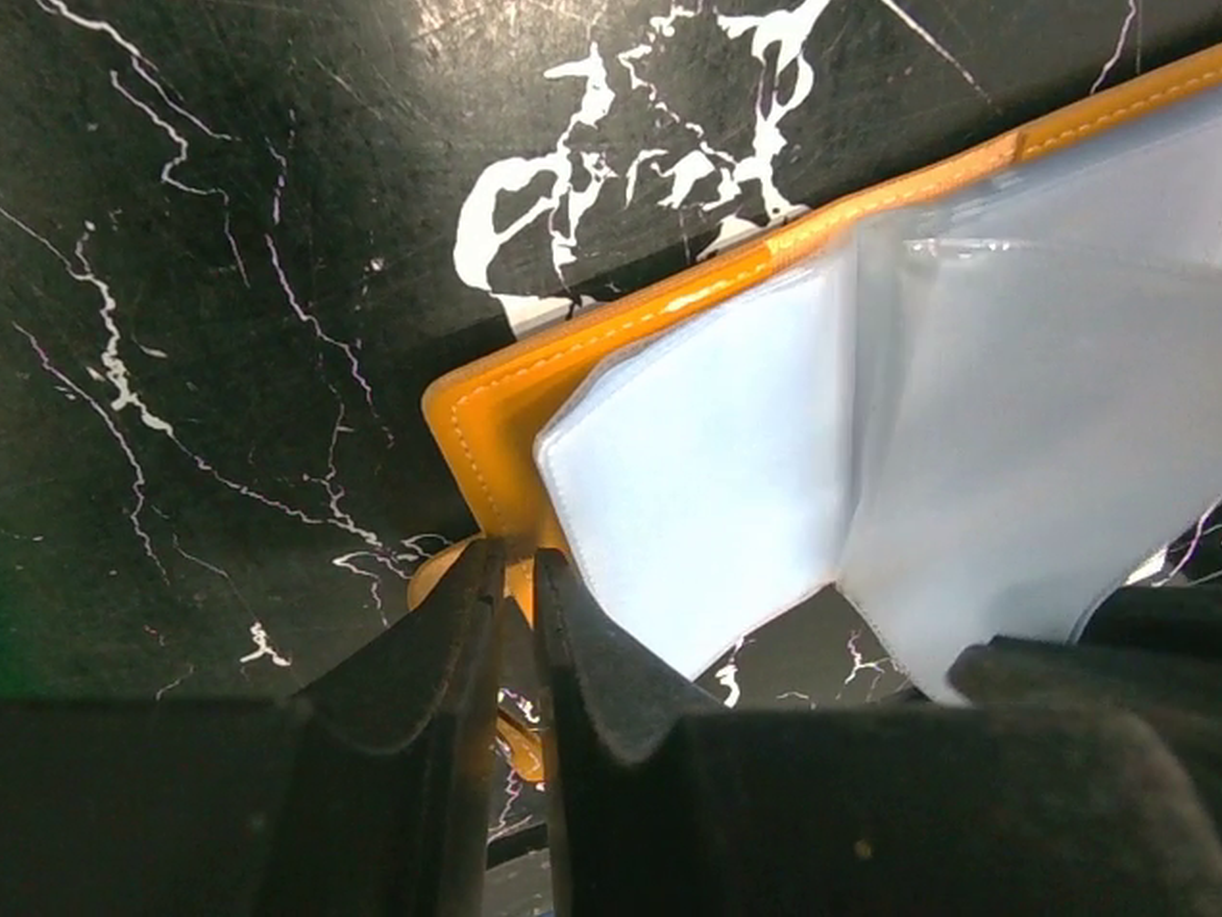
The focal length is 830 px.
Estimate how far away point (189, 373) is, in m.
0.118
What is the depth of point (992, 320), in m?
0.134
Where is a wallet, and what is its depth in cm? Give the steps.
Position in the image: (998, 350)
Opposite edges: (879, 184), (1075, 631)
Size in the image = √((1075 − 879)² + (631 − 184)²) = 488 px
Real size ≈ 7.9 cm
Distance from the camera = focal length × real size ÷ size in the image = 830 × 7.9 ÷ 488 = 13.4 cm
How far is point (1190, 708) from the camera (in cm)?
11.0
